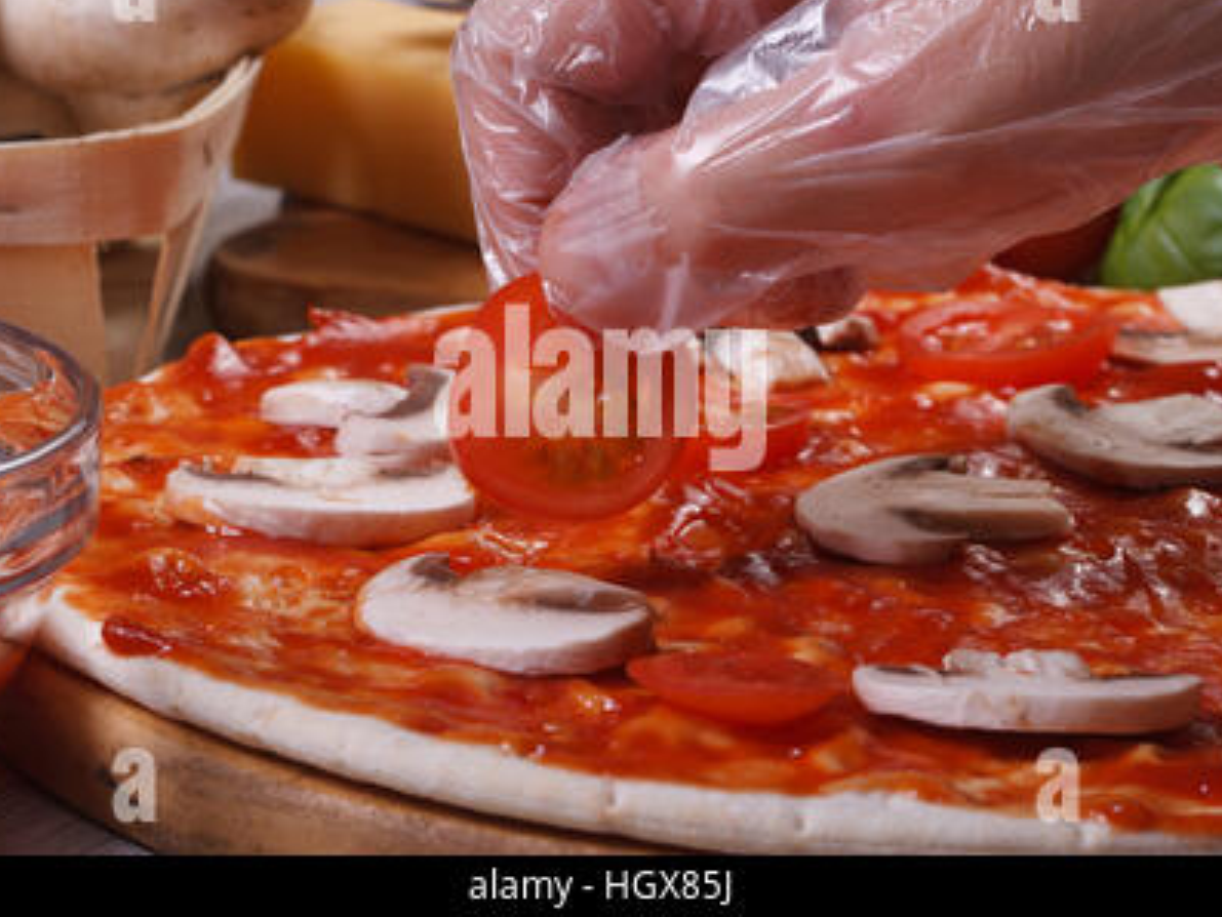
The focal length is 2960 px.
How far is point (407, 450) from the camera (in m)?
0.486
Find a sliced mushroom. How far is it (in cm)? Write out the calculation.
Position in the image: (1029, 693)
Edges: (854, 687), (1198, 703)
Span in the image = √((1198 − 854)² + (703 − 687)²) = 344 px
True span ≈ 4.6 cm
Distance from the camera = focal length × true span / span in the image = 2960 × 4.6 / 344 = 39.6 cm
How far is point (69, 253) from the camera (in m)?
0.554
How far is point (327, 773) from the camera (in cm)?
39.8
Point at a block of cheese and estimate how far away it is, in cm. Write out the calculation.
Position in the image: (364, 115)
Edges: (293, 35), (472, 238)
Span in the image = √((472 − 293)² + (238 − 35)²) = 271 px
True span ≈ 6.5 cm
Distance from the camera = focal length × true span / span in the image = 2960 × 6.5 / 271 = 71.0 cm
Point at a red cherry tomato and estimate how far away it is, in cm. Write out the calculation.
Position in the image: (555, 456)
Edges: (475, 321), (626, 509)
Span in the image = √((626 − 475)² + (509 − 321)²) = 241 px
True span ≈ 3.7 cm
Distance from the camera = focal length × true span / span in the image = 2960 × 3.7 / 241 = 45.4 cm
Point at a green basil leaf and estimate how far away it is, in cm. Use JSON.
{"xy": [1192, 235], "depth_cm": 61.5}
